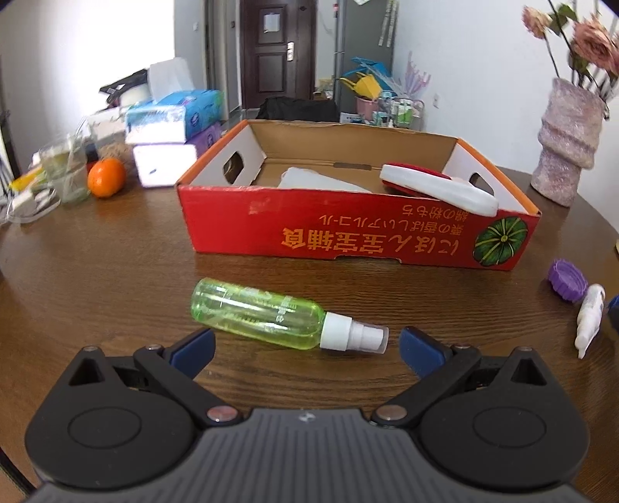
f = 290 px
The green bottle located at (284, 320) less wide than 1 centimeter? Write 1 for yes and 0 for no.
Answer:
0
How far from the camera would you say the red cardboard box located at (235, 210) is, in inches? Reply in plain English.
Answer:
Measured from the camera, the red cardboard box located at (235, 210) is 9 inches away.
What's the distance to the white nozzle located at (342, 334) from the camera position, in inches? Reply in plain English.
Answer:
The z-distance from the camera to the white nozzle located at (342, 334) is 7 inches.
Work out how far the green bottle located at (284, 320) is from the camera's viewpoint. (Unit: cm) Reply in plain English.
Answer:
From the viewpoint of this photo, the green bottle located at (284, 320) is 17 centimeters away.
